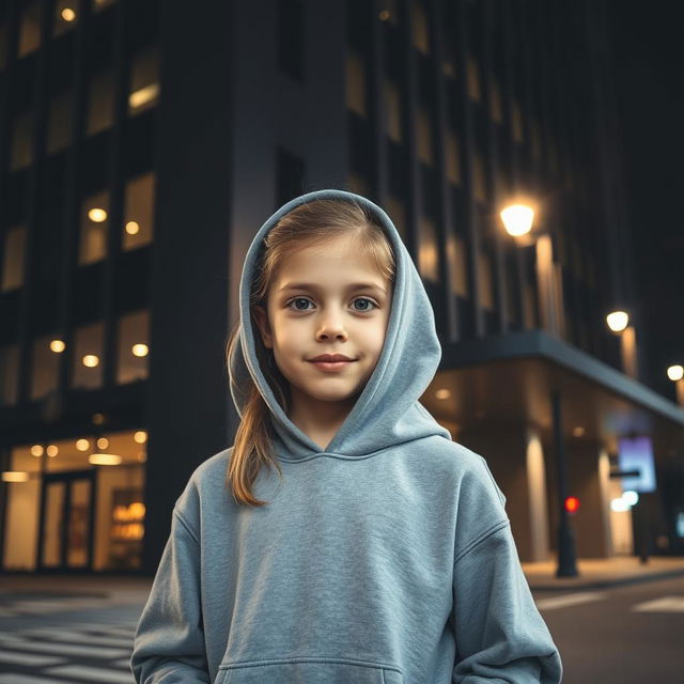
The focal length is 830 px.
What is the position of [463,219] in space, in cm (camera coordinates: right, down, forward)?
(399, -402, 2731)

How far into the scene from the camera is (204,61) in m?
19.2

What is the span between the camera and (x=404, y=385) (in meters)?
1.74

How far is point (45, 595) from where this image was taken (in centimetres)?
1552

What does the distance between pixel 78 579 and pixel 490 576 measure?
66.0 feet

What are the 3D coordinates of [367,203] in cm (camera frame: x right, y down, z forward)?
(5, -30, 178)

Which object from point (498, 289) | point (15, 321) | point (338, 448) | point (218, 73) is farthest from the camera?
point (498, 289)

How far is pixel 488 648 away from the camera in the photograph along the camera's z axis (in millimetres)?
1485

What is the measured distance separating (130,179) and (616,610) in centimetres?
1523

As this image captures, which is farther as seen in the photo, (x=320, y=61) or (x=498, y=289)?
(x=498, y=289)

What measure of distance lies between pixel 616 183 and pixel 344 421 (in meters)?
46.2

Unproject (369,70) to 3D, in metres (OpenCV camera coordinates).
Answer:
(0.78, -7.76, 23.70)

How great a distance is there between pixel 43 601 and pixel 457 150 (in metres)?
19.8

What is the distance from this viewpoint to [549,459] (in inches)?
1307

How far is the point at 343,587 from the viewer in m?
1.50

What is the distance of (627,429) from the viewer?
28.4m

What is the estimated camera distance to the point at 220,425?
17.2m

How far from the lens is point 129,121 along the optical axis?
21.3 metres

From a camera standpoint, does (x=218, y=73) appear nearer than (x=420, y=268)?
Yes

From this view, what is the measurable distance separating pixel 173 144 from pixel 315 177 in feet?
11.3

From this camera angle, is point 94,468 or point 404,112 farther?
point 404,112

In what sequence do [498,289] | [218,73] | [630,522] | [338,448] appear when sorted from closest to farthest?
[338,448]
[218,73]
[498,289]
[630,522]

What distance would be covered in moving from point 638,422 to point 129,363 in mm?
16314
